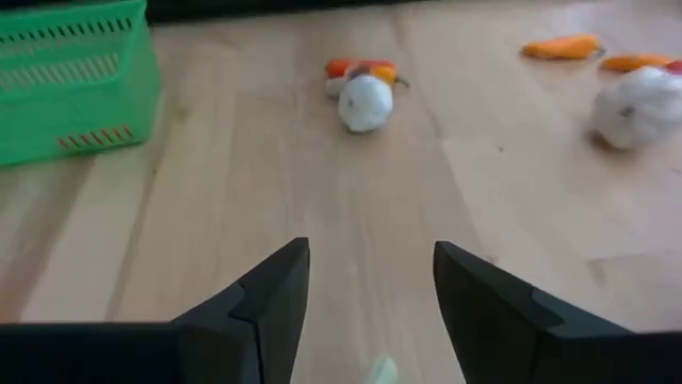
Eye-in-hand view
Input: Need the vertical delta between the gripper's pointing axis and the white bulb near x=366, y=99 in tool coordinates.
(A) up by 34 millimetres
(B) down by 34 millimetres
Output: A
Input: From the fingertips, how far forward (along the gripper axis) is the white bulb near x=366, y=99?
(A) 196 millimetres
(B) 293 millimetres
(C) 131 millimetres
(D) 439 millimetres
Output: C
